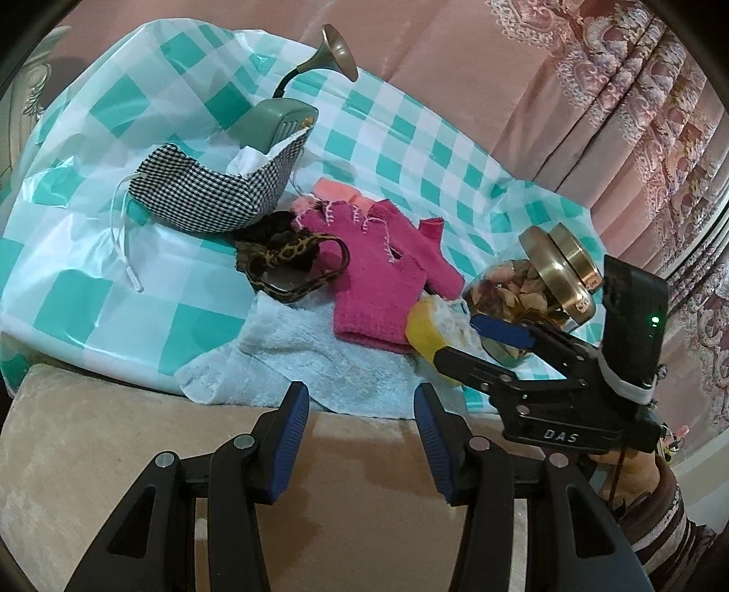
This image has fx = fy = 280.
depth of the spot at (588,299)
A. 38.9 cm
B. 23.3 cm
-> B.
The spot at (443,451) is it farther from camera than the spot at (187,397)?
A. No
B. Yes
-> A.
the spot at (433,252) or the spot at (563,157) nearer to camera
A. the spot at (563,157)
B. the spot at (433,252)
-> B.
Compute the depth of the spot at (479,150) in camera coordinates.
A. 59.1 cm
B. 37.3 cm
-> A.
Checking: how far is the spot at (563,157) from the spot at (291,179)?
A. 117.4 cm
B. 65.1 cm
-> B.
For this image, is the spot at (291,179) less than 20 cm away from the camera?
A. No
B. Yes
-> A.
